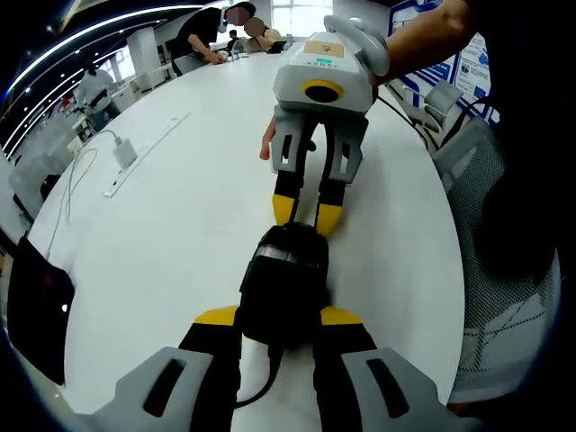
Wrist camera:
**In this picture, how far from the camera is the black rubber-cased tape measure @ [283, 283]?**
9.5 cm.

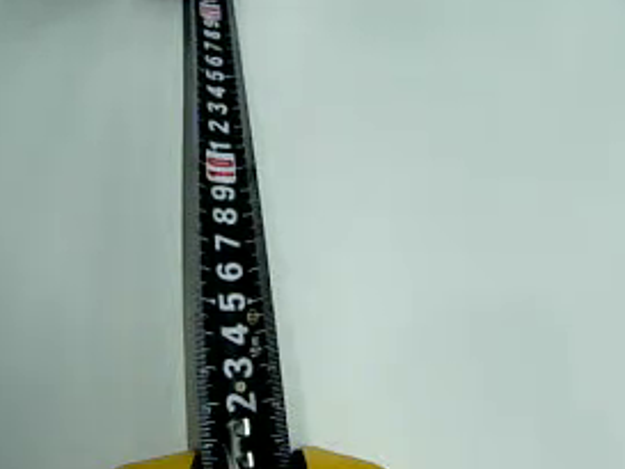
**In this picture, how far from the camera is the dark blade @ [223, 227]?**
15.8 cm.

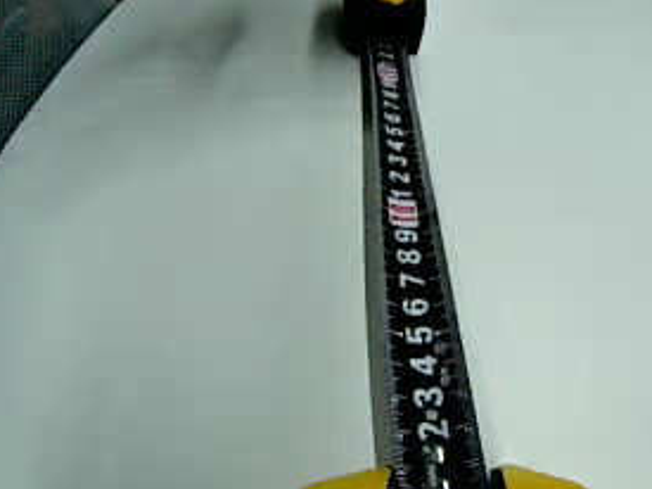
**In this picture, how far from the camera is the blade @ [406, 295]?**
15.3 cm.

